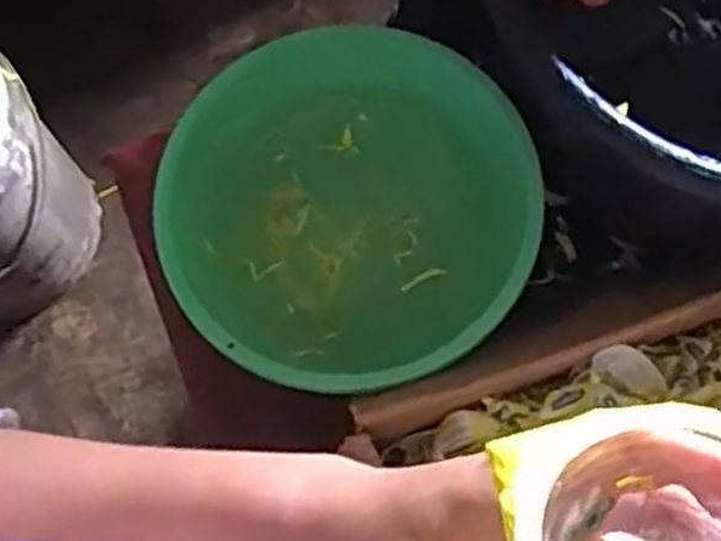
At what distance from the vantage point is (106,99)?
1605 mm

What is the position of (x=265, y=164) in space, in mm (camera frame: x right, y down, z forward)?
(-63, -71, 630)

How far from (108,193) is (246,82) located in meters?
0.88

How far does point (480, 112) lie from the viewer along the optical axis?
0.62 metres

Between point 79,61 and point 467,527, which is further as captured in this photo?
point 79,61

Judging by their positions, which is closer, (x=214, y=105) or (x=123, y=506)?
(x=123, y=506)

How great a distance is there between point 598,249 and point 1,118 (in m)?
0.72

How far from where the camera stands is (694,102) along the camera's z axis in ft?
2.23

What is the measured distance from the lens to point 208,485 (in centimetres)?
32.5

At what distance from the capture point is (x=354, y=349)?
23.71 inches

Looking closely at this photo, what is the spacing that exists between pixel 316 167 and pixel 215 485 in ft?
1.13

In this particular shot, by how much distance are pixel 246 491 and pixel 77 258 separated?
1099mm

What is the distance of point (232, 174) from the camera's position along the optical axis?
2.044 ft

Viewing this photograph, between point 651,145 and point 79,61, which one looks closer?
point 651,145

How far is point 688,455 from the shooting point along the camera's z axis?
23.6 cm

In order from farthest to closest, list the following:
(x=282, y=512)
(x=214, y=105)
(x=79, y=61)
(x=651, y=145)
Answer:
1. (x=79, y=61)
2. (x=214, y=105)
3. (x=651, y=145)
4. (x=282, y=512)

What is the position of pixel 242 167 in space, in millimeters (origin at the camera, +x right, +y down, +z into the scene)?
(-77, -68, 624)

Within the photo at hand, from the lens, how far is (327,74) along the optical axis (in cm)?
62.0

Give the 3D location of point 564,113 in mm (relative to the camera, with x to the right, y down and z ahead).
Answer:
(155, -119, 705)

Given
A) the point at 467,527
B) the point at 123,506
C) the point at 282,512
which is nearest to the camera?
the point at 467,527

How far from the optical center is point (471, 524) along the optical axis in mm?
260

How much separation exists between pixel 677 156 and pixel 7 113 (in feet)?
2.81

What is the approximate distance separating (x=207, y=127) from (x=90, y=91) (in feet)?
3.50
